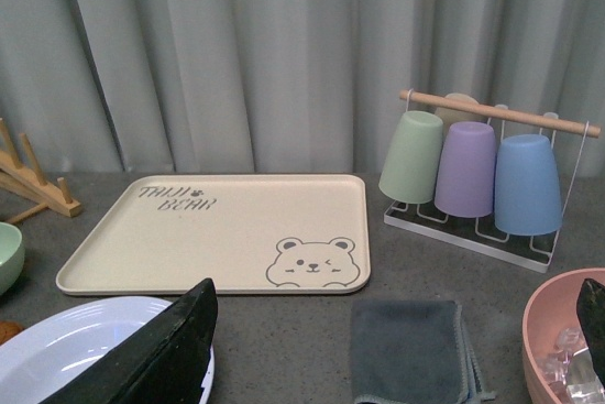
To bring the grey cloth located at (411, 353) to the pink bowl located at (551, 309), should the robot move it toward the left or the right side of the image?
right
To reach the pink bowl located at (551, 309), does the plate located at (55, 350) need to go left or right, judging by the image?
right
Which vertical image direction gets the gripper lined up with the grey cloth located at (411, 353)?
down
